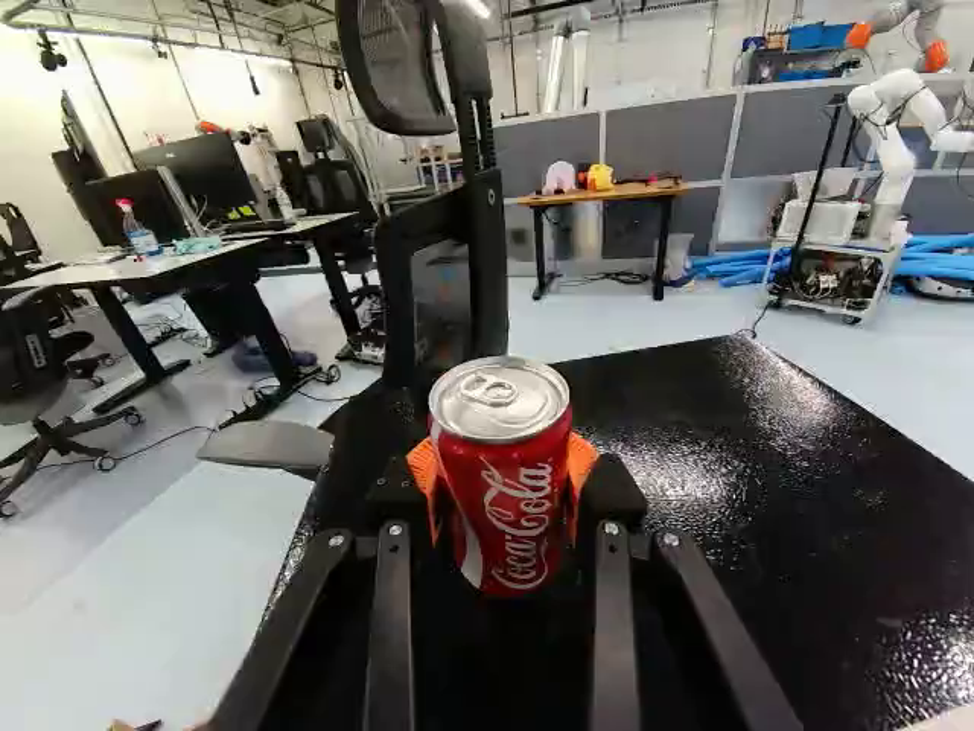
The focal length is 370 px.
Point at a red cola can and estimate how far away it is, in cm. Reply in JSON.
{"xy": [498, 410], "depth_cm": 13.9}
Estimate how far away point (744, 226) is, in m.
2.676
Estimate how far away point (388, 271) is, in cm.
48.7
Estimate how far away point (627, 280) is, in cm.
295.1
